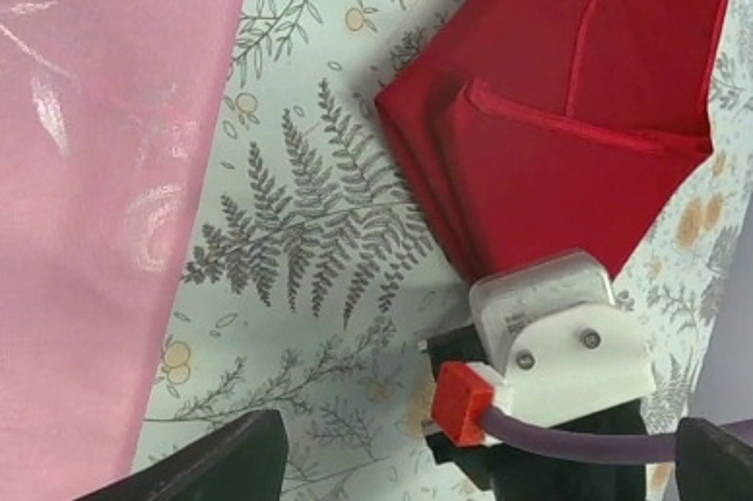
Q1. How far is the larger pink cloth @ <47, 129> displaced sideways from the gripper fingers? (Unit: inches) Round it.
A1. Left 5 in

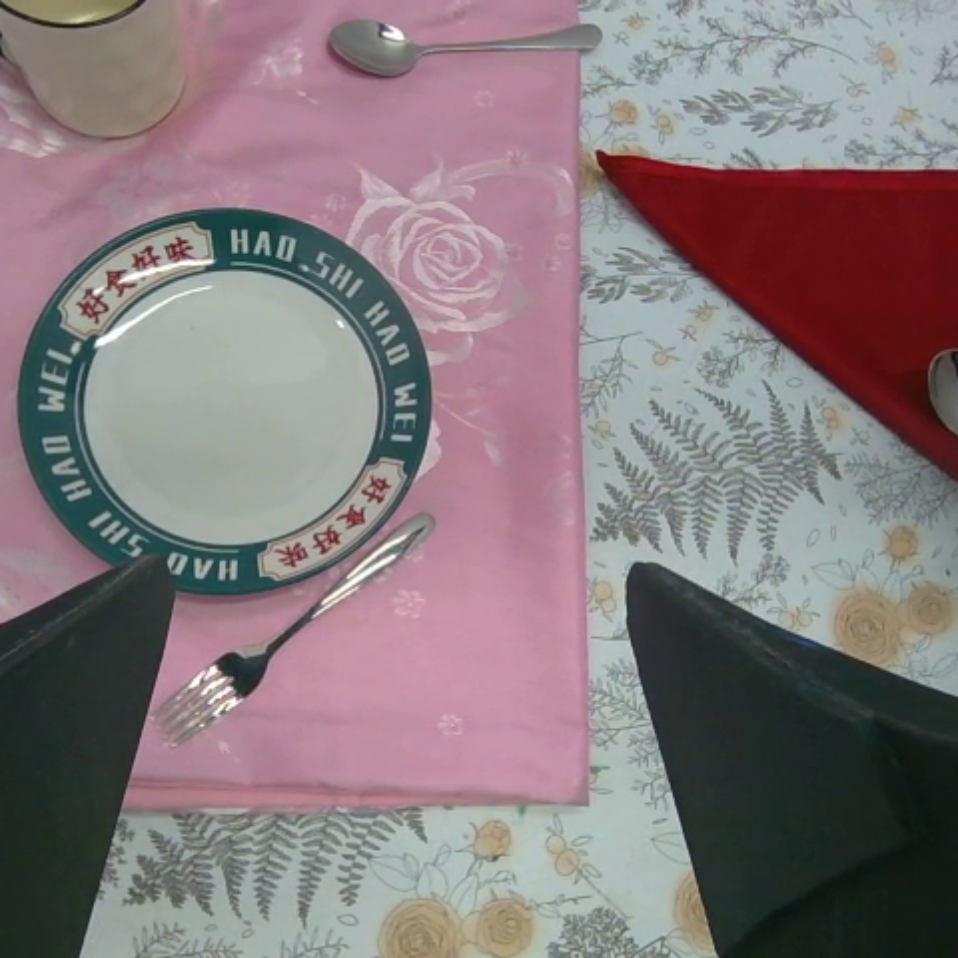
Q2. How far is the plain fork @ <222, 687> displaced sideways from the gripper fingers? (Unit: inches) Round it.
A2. Left 3 in

